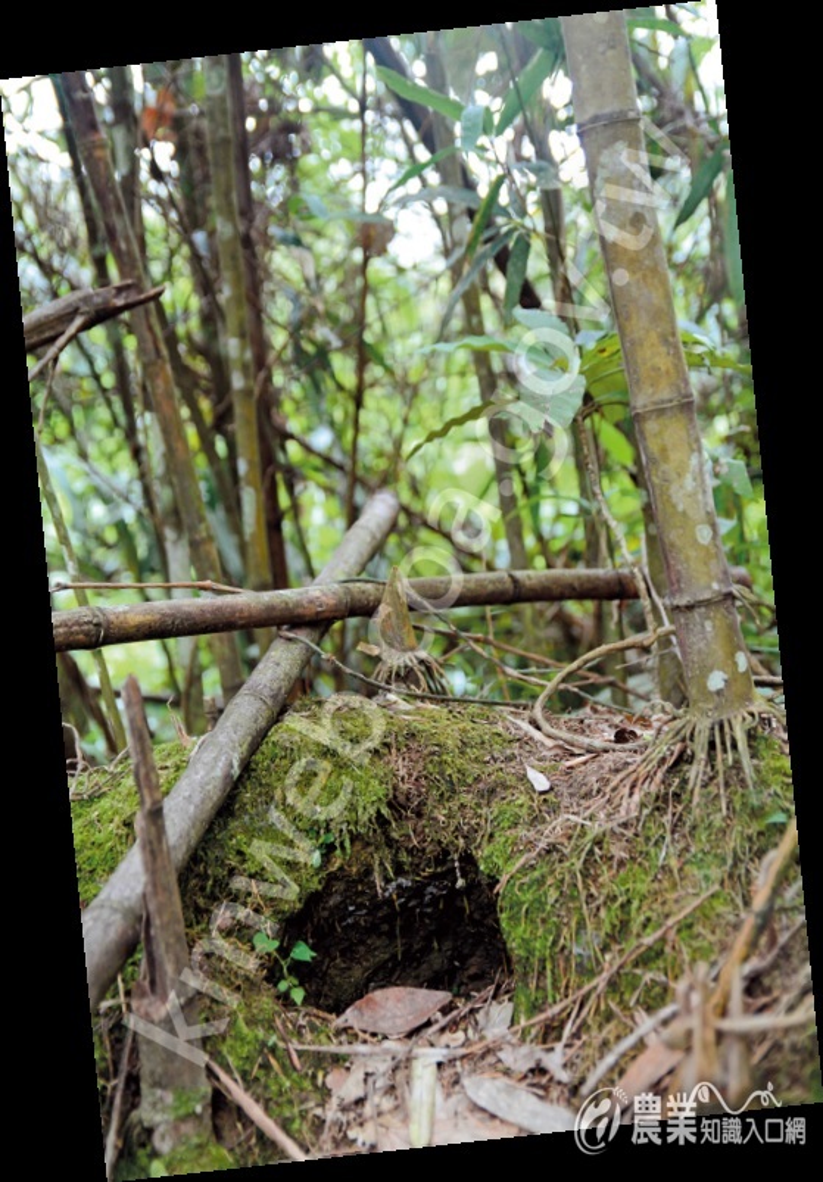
What is the distance between the camera and the fallen bamboo pole located at (323, 605) (centimetres)?
158 centimetres
I'm wondering whether the fallen bamboo pole located at (323, 605) is less wide than 5 centimetres.
yep
The green bamboo stalk located at (655, 370): how wide (centimetres)?
5 centimetres
If I'm looking through this camera, how far away is the green bamboo stalk located at (655, 370) (centimetres)?
127 centimetres
